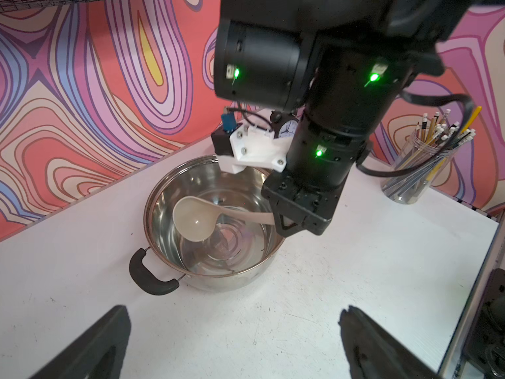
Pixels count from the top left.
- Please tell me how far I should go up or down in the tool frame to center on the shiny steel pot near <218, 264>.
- down 9.0 in
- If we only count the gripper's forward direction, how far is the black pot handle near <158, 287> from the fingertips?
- approx. 5.9 in
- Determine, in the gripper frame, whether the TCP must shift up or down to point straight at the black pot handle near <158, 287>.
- down
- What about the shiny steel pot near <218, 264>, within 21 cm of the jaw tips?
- no
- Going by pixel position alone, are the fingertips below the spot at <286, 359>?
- no
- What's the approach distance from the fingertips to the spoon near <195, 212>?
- approx. 11.4 in
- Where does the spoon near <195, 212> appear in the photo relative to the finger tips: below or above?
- above
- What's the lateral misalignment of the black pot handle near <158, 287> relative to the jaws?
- left 4.1 in
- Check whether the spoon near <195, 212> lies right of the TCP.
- no
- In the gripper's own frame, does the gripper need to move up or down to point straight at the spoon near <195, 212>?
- down
